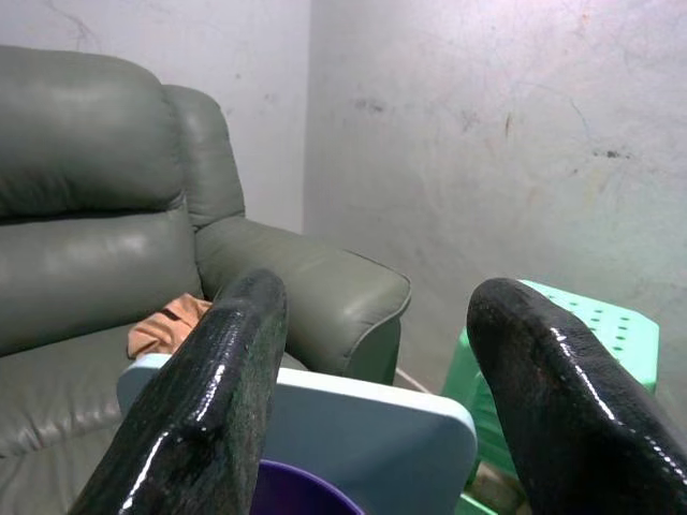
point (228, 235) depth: 1029 millimetres
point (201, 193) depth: 1072 millimetres
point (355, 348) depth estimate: 747 millimetres
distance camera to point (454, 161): 1058 millimetres
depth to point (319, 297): 819 millimetres
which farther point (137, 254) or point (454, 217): point (454, 217)
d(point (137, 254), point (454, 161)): 762 millimetres
